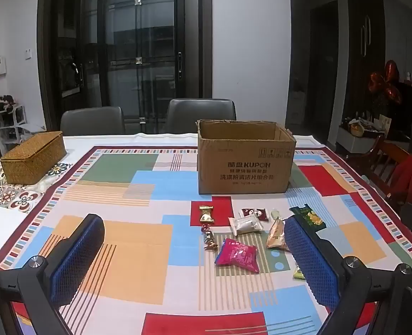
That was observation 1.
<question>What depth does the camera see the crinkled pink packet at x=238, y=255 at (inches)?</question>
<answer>13.7</answer>
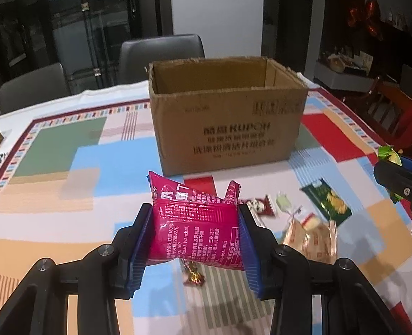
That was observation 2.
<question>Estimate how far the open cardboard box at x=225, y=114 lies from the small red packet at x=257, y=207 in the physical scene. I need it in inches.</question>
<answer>5.3</answer>
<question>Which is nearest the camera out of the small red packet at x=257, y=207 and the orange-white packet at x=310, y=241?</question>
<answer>orange-white packet</answer>
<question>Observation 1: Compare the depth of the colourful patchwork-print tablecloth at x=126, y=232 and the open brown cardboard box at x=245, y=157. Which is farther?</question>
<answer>open brown cardboard box</answer>
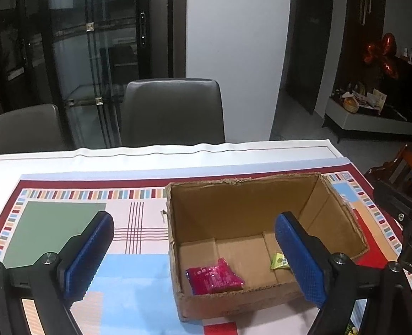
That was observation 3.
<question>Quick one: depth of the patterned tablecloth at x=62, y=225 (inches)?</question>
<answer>14.5</answer>
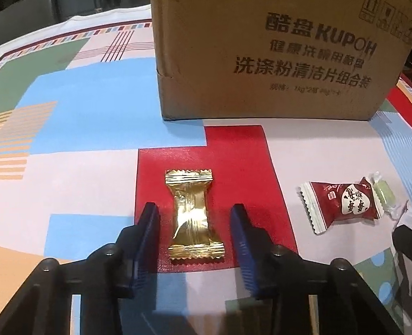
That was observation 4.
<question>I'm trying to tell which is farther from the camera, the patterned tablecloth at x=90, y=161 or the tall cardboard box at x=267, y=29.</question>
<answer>patterned tablecloth</answer>
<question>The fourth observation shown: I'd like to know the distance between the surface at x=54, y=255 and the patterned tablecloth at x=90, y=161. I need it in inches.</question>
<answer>2.9</answer>
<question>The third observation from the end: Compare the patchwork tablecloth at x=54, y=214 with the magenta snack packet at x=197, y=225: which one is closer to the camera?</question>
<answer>magenta snack packet</answer>
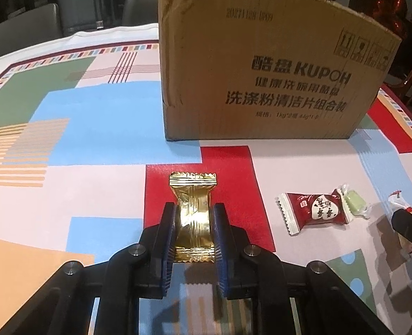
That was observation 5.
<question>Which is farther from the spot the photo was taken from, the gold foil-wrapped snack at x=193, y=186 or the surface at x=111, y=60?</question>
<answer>surface at x=111, y=60</answer>
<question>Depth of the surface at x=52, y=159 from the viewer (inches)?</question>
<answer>7.1</answer>
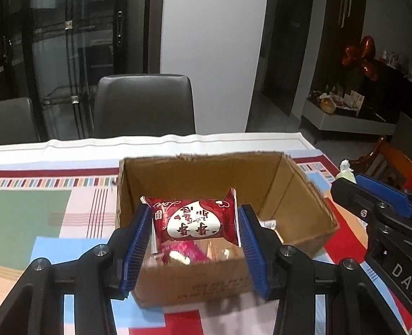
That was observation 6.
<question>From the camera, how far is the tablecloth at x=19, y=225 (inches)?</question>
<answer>11.7</answer>
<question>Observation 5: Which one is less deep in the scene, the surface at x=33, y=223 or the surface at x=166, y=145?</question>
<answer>surface at x=33, y=223</answer>
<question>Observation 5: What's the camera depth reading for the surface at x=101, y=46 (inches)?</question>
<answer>14.8</answer>
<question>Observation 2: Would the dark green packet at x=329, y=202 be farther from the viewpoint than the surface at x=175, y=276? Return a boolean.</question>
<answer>true</answer>
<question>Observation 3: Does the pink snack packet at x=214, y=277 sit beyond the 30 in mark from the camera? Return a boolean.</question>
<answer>false</answer>
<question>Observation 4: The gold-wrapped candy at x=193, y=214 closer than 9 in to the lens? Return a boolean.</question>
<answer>true</answer>
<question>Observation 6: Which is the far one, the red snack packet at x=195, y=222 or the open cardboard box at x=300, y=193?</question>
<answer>open cardboard box</answer>
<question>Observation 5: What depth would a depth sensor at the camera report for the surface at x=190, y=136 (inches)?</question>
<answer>8.1</answer>
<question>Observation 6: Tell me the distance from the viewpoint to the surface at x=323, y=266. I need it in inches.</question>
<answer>2.8</answer>
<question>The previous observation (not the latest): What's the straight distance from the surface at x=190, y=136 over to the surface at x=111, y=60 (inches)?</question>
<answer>9.9</answer>
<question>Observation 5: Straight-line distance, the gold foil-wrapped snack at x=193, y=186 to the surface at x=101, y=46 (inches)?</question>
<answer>16.7</answer>
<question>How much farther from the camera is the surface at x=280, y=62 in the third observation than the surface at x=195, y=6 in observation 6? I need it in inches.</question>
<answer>8.7</answer>
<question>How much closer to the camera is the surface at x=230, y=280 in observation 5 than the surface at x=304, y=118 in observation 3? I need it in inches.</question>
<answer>96.1</answer>
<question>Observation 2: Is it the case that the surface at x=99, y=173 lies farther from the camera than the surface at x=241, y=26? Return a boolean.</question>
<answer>false</answer>
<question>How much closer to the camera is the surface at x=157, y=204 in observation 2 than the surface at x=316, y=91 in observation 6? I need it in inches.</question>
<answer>80.2</answer>
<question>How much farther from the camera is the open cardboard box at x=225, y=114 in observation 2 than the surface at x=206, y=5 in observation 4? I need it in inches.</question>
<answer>7.6</answer>
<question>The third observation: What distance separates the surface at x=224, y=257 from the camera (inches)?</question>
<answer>13.6</answer>
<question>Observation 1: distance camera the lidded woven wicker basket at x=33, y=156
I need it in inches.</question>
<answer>20.9</answer>
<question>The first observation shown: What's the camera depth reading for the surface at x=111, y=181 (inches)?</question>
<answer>23.2</answer>
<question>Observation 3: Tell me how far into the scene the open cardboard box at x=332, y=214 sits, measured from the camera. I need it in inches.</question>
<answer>11.0</answer>
